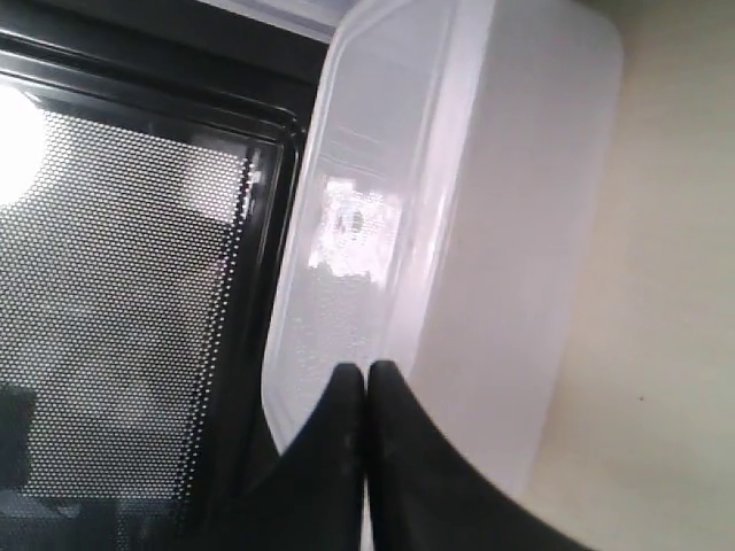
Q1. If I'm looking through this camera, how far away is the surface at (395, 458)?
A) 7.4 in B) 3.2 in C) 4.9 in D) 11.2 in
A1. B)

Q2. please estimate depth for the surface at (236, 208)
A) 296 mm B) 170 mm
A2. A)

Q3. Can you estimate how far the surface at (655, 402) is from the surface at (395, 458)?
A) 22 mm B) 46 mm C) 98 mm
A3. C)

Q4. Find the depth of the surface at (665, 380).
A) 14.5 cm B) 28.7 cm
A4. A)

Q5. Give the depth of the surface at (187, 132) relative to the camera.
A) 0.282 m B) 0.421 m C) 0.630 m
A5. A)

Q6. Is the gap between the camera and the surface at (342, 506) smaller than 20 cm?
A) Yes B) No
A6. A)

